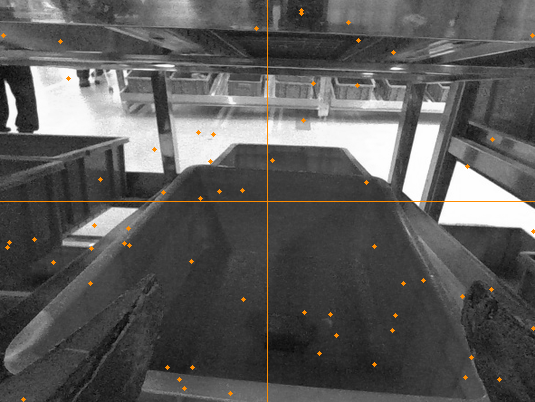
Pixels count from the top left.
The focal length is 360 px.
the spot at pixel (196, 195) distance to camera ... 61.1 centimeters
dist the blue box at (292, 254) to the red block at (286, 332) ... 21.8 centimeters
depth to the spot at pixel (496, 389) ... 8.3 centimeters
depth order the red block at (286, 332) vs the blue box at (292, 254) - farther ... the blue box
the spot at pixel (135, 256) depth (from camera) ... 39.4 centimeters
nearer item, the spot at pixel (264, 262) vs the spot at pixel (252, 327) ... the spot at pixel (252, 327)
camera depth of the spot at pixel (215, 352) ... 45.6 centimeters
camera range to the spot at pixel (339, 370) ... 43.6 centimeters
